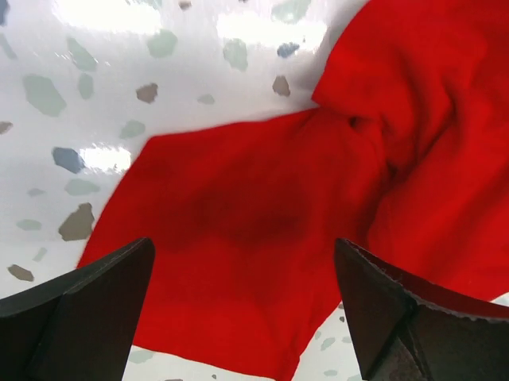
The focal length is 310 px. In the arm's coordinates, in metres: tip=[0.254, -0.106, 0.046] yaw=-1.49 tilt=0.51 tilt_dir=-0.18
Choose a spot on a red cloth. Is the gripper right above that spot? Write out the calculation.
Red cloth: pixel (396, 167)
Going straight down, the gripper lands at: (236, 214)
Gap right in the image ≈ 0.097 m
Gap up in the image ≈ 0.025 m
Image right, in the arm's axes = (cos(yaw), sin(yaw)) = (cos(-1.49), sin(-1.49)) = (0.081, -0.997)
Image up, in the arm's axes = (-sin(yaw), cos(yaw)) = (0.997, 0.081)
Move = gap right * image right + gap up * image up = 0.097 * (0.081, -0.997) + 0.025 * (0.997, 0.081) = (0.033, -0.095) m
New position = tip + move = (0.254, -0.106) + (0.033, -0.095) = (0.287, -0.201) m
Length of the move = sqrt(0.033^2 + (-0.095)^2) = 0.101 m
Lined up (within 0.02 m)? 0.101 >= 0.02, so no
